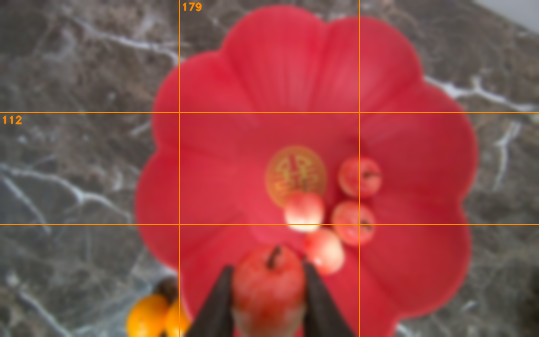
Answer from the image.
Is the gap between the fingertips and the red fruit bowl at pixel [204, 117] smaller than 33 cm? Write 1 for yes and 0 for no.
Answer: 1
